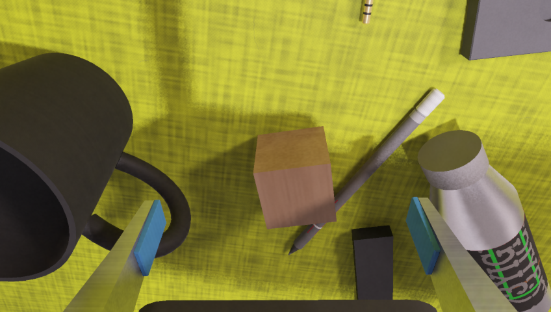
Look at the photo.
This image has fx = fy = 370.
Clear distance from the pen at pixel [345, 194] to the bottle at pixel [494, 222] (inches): 0.3
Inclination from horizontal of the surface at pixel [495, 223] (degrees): 22
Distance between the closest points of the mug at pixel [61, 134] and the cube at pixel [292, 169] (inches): 1.4
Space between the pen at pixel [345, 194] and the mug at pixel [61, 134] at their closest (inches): 3.2
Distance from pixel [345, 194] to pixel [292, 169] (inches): 2.3
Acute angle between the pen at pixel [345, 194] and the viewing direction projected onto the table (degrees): 30
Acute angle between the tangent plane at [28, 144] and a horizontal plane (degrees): 86
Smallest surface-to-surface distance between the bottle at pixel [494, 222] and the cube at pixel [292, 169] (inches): 1.8
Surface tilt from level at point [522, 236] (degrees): 39
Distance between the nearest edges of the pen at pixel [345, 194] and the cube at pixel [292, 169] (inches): 0.4
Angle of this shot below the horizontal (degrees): 57
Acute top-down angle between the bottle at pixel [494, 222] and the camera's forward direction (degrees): 34
